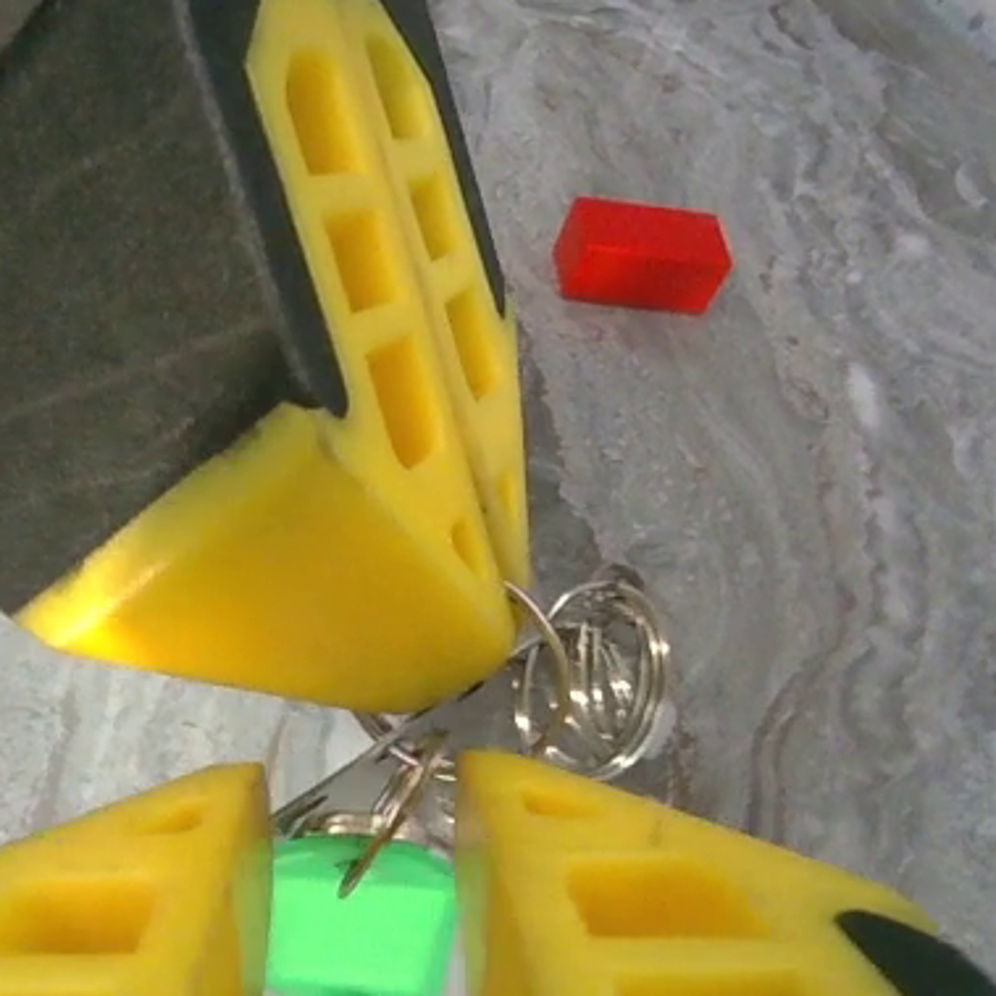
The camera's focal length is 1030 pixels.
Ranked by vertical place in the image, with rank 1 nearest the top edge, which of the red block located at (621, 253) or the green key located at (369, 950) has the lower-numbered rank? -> The red block
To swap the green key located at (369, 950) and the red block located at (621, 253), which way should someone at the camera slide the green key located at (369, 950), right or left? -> Right
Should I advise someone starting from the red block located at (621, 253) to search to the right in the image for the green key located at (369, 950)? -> No
